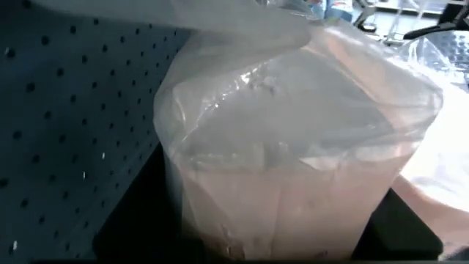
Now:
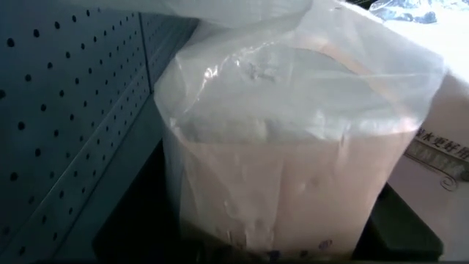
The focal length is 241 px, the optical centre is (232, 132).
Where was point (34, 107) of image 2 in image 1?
[147, 91]
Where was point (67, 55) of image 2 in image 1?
[169, 58]
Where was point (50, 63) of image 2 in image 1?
[159, 64]
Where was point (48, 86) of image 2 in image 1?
[156, 79]
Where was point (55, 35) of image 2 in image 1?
[164, 47]
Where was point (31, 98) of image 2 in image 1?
[147, 86]
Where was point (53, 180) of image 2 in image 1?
[149, 135]
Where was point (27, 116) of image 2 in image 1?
[144, 96]
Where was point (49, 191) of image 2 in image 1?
[146, 141]
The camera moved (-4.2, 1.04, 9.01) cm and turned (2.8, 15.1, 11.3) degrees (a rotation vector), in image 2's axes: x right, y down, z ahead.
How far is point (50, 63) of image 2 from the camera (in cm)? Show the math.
Match in image 1: (159, 64)
Lens distortion: small
Corrected for the turn = (159, 64) rotated by (-2.8, -15.1, -11.3) degrees = (70, 93)
Parallax in y = 93 - 63 = 30 px
Pixels from centre = 93 - 132 = -39 px
Depth = (focal length * move down - pixels from centre * move ahead) / parallax = (241 * 1.04 - (-39) * 9.01) / 30 = (250.64 - (-351.39)) / 30 = 602.03 / 30 = 20.1 cm
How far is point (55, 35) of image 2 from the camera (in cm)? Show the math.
Match in image 1: (164, 47)
Lens distortion: small
Corrected for the turn = (164, 47) rotated by (-2.8, -15.1, -11.3) degrees = (73, 73)
Parallax in y = 73 - 35 = 38 px
Pixels from centre = 73 - 132 = -59 px
Depth = (focal length * move down - pixels from centre * move ahead) / parallax = (241 * 1.04 - (-59) * 9.01) / 38 = (250.64 - (-531.59)) / 38 = 782.23 / 38 = 20.6 cm
